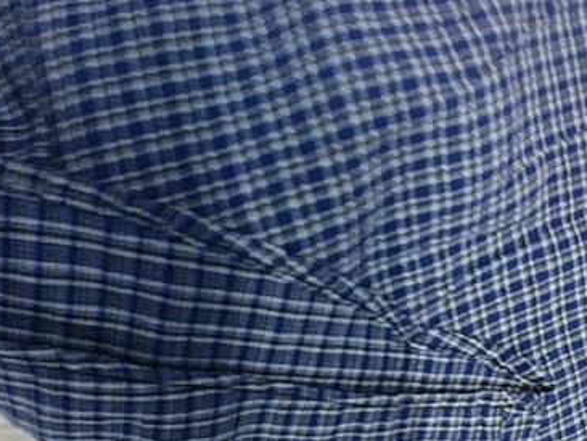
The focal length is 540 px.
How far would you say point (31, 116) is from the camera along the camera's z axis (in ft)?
0.414

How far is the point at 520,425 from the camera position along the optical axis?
0.156 meters

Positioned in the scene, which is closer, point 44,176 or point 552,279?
point 44,176

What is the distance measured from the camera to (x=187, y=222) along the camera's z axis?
12.3cm

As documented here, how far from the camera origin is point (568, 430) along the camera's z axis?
0.526 ft

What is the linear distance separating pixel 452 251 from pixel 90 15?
11.2 centimetres

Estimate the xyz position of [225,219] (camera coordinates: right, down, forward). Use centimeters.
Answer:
(-1.6, 0.0, 12.4)

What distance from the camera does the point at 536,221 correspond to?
152 mm

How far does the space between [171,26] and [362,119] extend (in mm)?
50

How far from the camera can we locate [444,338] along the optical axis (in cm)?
14.9

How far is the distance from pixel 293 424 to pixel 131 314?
0.172ft

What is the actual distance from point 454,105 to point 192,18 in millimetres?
69

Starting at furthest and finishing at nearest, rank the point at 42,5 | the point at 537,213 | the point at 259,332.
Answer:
the point at 537,213 → the point at 259,332 → the point at 42,5

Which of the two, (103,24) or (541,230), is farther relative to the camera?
(541,230)

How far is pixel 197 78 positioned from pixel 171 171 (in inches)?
0.88

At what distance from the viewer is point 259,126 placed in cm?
12.6

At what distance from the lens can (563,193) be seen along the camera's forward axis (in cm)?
15.4

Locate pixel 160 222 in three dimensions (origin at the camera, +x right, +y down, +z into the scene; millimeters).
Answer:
(-31, 1, 122)

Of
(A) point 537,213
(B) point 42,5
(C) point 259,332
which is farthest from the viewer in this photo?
(A) point 537,213

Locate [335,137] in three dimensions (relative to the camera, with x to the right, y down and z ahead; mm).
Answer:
(10, -19, 127)

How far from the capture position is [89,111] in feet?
0.374

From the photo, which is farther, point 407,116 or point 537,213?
point 537,213
